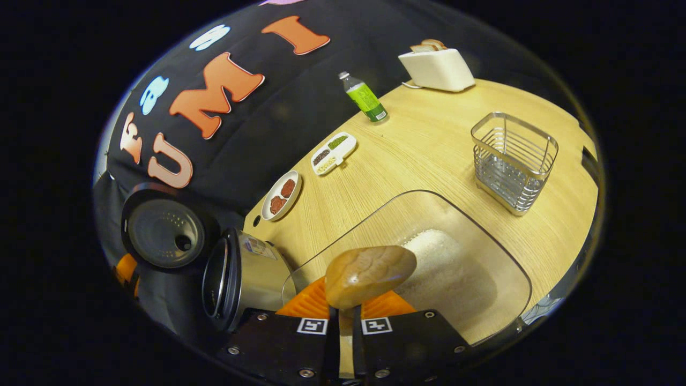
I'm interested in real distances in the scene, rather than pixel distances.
Prompt: What is the direct line distance between the spot at pixel (273, 228) and the spot at pixel (378, 204)?
Response: 0.395 metres or so.

Prompt: Distance of the spot at pixel (375, 181) from the lens?
Response: 0.369 metres from the camera.

Prompt: Give me the direct distance from the spot at pixel (375, 181) to the spot at pixel (252, 166).
Response: Best guess: 0.590 metres.

Prompt: Give me the direct distance from the spot at pixel (365, 195) to the spot at pixel (374, 184).
Response: I'd say 0.034 metres.

Prompt: Tell which is farther away: the spot at pixel (252, 166) or the spot at pixel (365, 195).
Response: The spot at pixel (252, 166) is further away.

Prompt: Tell me the distance from the viewpoint to the spot at pixel (374, 184).
Response: It's roughly 0.366 metres from the lens.

Prompt: In terms of depth, which comes first from the camera: the spot at pixel (273, 228) or the spot at pixel (378, 204)?
Response: Should be the spot at pixel (378, 204).

